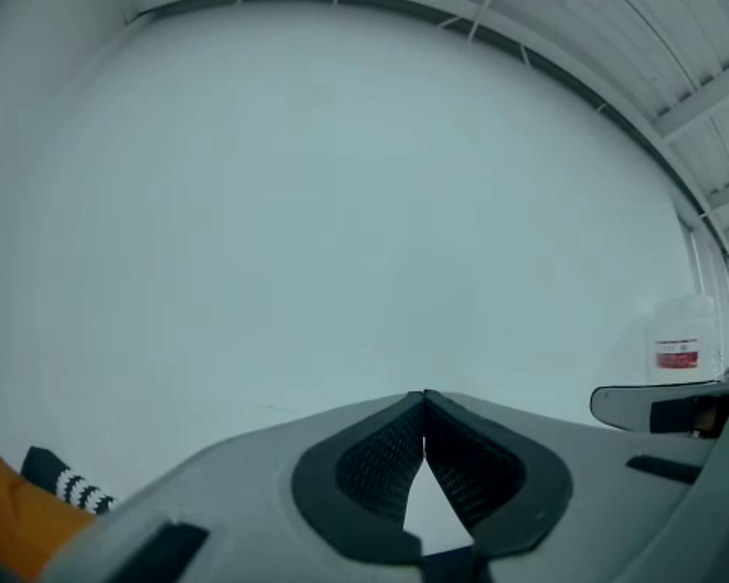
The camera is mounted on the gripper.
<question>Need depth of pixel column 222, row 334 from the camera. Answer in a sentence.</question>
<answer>From the viewpoint of this photo, pixel column 222, row 334 is 42 cm away.</answer>
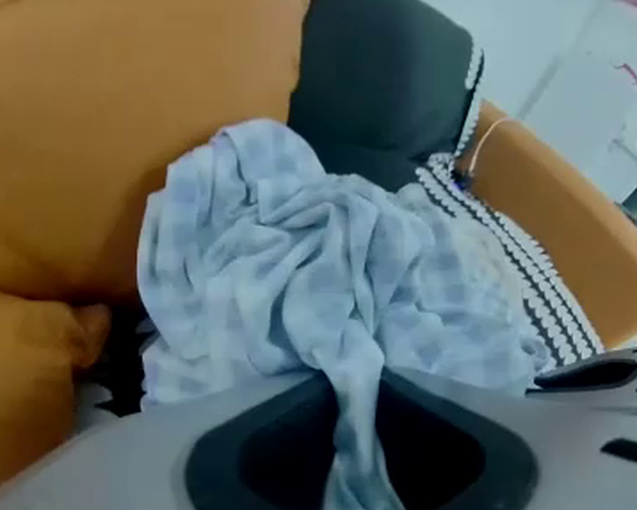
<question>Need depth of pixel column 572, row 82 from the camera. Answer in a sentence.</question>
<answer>From the viewpoint of this photo, pixel column 572, row 82 is 53 cm away.</answer>
